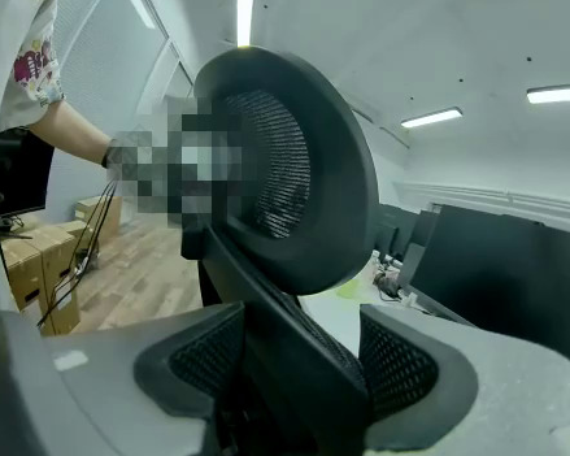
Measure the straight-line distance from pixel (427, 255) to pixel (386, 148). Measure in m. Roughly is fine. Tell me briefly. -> That's roughly 4.2 m.
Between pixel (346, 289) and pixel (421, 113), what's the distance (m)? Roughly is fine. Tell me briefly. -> Somewhere around 3.9 m.
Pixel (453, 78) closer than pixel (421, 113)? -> yes
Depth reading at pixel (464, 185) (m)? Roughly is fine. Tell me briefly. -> The depth is 2.5 m.
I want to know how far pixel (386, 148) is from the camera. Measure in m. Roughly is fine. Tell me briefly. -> The depth is 3.9 m.
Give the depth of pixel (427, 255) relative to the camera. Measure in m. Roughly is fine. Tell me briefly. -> Somewhere near 0.5 m.
